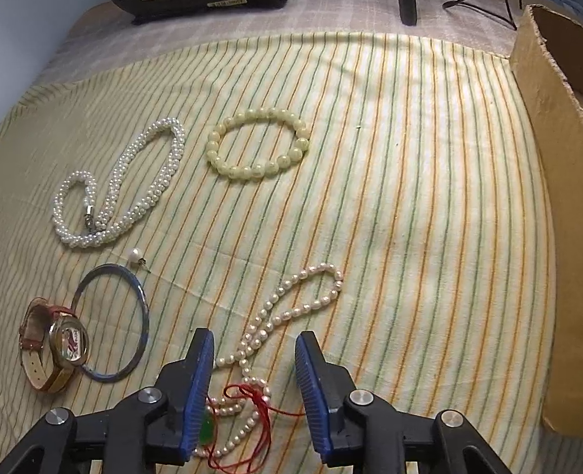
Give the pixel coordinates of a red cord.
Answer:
(262,404)

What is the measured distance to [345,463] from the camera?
6.3 cm

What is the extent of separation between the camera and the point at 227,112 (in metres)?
0.202

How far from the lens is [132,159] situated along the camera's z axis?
0.669 ft

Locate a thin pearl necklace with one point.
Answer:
[288, 308]

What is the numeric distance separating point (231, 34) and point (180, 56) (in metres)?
0.052

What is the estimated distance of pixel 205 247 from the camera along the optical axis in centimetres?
16.3

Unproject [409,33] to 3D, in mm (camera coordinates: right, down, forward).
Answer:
(109, -177, 216)

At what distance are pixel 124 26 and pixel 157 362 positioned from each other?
44.9 centimetres

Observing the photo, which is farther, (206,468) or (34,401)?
(34,401)

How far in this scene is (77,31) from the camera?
1.225 feet

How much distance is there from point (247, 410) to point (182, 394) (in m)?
0.065

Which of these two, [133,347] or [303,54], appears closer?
[133,347]

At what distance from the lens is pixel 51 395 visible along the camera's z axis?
14.2 centimetres

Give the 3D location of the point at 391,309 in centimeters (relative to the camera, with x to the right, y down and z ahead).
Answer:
(4.6, 3.2, 13.5)

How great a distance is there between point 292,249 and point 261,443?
0.095m

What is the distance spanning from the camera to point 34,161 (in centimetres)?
23.3

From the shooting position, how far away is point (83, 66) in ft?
0.983

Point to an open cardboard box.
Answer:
[576,206]

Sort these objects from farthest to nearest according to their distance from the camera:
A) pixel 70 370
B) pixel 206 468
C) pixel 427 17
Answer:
pixel 427 17
pixel 70 370
pixel 206 468
